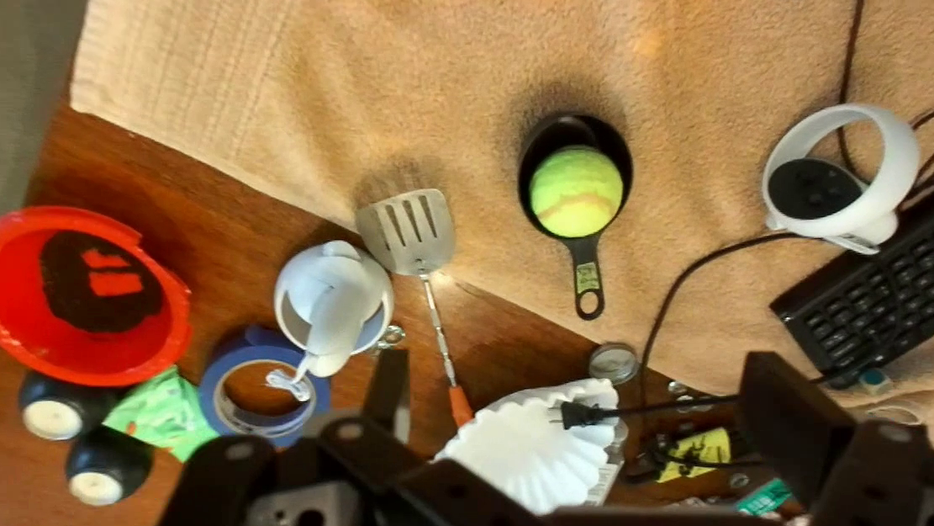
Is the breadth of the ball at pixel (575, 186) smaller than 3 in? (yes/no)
yes
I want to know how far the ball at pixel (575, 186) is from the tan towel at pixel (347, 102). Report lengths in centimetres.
16.4 cm
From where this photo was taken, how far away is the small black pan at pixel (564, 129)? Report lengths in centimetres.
42.3 cm
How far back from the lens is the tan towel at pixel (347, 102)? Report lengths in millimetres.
420 mm
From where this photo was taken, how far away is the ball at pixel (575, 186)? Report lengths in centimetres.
40.7 cm
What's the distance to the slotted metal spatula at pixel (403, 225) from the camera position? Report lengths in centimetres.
45.1 cm
